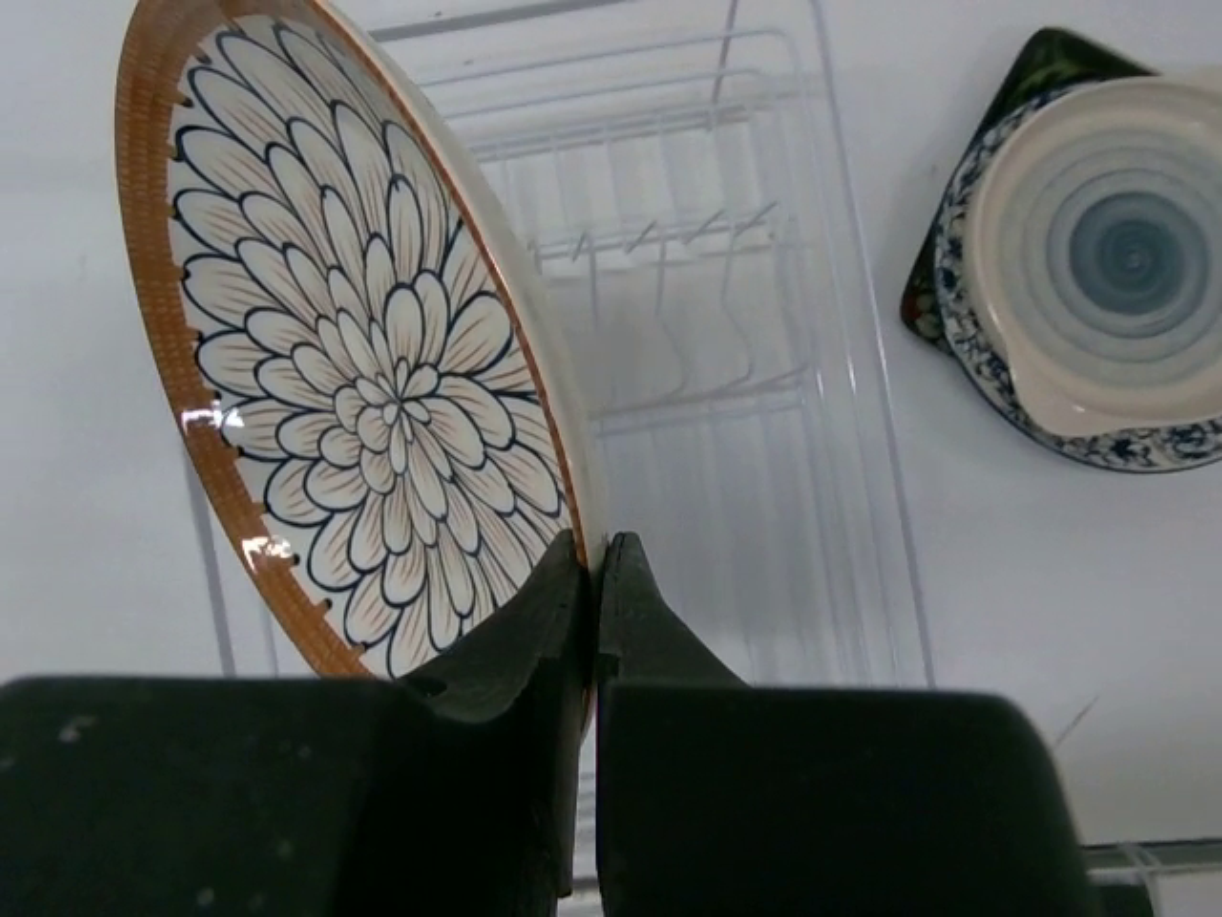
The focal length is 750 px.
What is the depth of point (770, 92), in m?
0.439
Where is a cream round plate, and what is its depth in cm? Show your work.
Position in the image: (1093, 243)
Endpoints: (1093, 86), (1093, 434)
Span in the image = 434 - 86 = 348 px
Real span ~ 18.9 cm
Distance = focal length * real span / span in the image = 750 * 18.9 / 348 = 40.7 cm
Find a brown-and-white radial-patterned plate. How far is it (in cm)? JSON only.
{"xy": [363, 363], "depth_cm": 21.8}
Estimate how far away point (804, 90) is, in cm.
43.9
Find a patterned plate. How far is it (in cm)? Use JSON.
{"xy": [1194, 444], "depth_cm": 39.3}
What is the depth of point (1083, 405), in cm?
38.3
